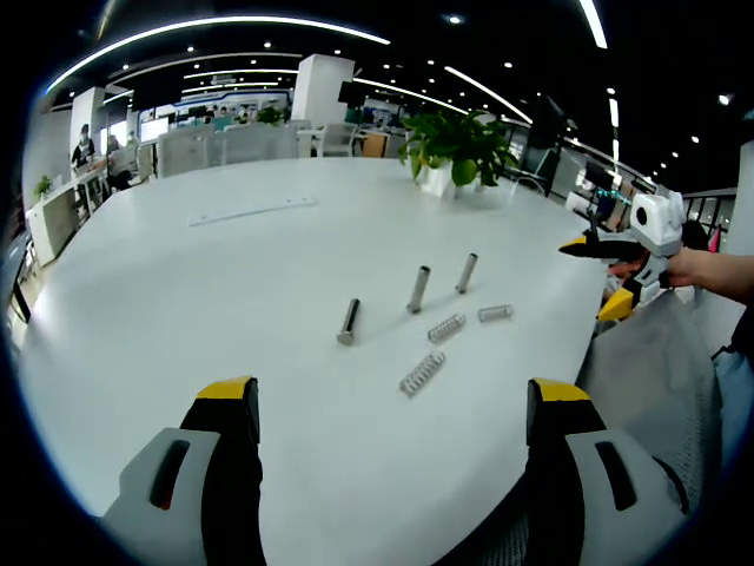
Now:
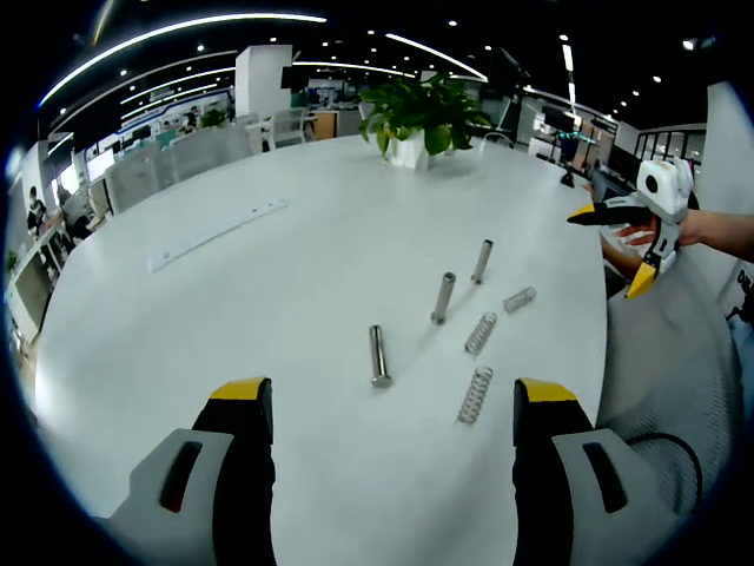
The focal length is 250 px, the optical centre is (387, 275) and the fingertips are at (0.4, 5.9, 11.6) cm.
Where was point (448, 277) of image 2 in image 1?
[423, 269]
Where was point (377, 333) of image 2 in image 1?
[355, 305]
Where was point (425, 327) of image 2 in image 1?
[400, 312]
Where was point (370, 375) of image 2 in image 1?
[338, 331]
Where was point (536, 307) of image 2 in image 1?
[511, 323]
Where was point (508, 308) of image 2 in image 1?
[481, 317]
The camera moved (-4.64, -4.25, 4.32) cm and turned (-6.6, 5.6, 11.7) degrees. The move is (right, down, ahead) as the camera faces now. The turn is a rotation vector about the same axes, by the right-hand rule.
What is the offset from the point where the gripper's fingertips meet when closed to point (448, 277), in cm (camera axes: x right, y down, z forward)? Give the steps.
In image 1: (423, 269)
Lens distortion: small
Without the rotation = (423, 269) rotated by (6.6, -5.6, -11.7) degrees = (394, 236)
Disparity in x = 394 - 448 = -54 px
Pixels from centre = 394 - 387 = 7 px
Depth = (focal length × move right - pixels from centre × move ahead) / disparity = (250 × (-4.64) - 7 × 4.32) / (-54) = (-1160 - 30.24) / (-54) = -1190.24 / (-54) = 22.0 cm
Right of the camera = (x - centre x) × depth / focal length = (448 - 387) × 22.0 / 250 = 5.4 cm
Down from the camera = (y - centre y) × depth / focal length = (277 - 275) × 22.0 / 250 = 0.2 cm
From the fingertips = (right, down, depth) - fingertips = (5.4, 0.2, 22.0) - (0.4, 5.9, 11.6) = (5.0, -5.7, 10.4) cm
Is that point where the fingertips would close? no
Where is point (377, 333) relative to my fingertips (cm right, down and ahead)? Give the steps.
In image 1: (355, 305)
Lens distortion: small
Without the rotation = (355, 305) rotated by (6.6, -5.6, -11.7) degrees = (334, 285)
Disparity in y = 285 - 333 = -48 px
Pixels from centre = 285 - 275 = 10 px
Depth = (focal length × move down - pixels from centre × move ahead) / disparity = (250 × (-4.25) - 10 × 4.32) / (-48) = (-1062.5 - 43.2) / (-48) = -1105.7 / (-48) = 23.0 cm
Right of the camera = (x - centre x) × depth / focal length = (377 - 387) × 23.0 / 250 = -0.9 cm
Down from the camera = (y - centre y) × depth / focal length = (333 - 275) × 23.0 / 250 = 5.3 cm
From the fingertips = (right, down, depth) - fingertips = (-0.9, 5.3, 23.0) - (0.4, 5.9, 11.6) = (-1.3, -0.6, 11.4) cm
Is that point where the fingertips would close? no
